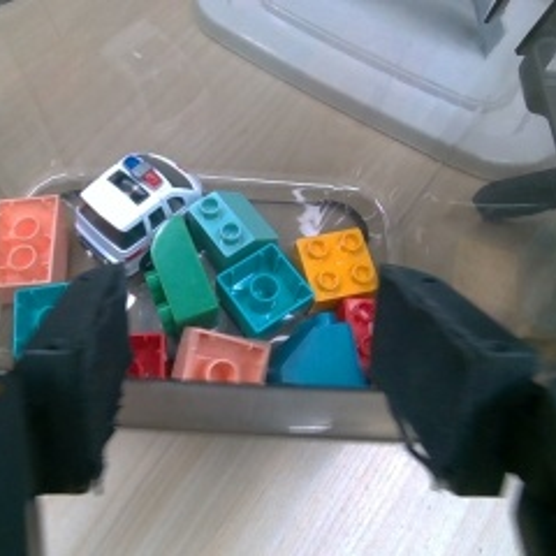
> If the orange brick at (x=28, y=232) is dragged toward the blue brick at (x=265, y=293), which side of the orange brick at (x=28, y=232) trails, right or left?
left
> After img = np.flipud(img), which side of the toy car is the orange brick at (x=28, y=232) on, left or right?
left
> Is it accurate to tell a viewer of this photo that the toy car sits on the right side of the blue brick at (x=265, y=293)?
no
